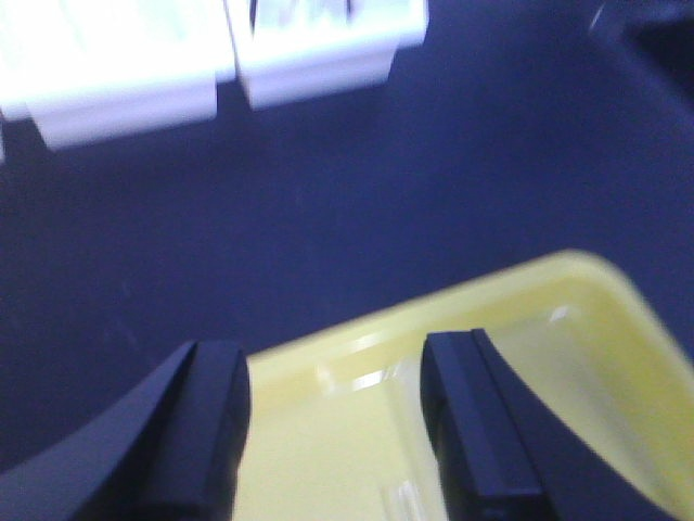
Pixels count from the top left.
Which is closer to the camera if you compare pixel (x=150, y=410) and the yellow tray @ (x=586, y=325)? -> pixel (x=150, y=410)
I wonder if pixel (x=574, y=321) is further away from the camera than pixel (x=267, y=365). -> Yes
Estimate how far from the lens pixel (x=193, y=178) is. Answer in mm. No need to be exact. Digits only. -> 412
